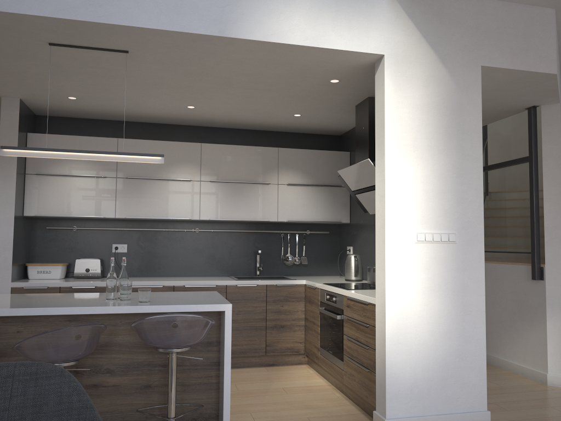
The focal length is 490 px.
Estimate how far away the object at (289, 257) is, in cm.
549.4
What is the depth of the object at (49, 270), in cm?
476.9
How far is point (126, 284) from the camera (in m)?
2.971
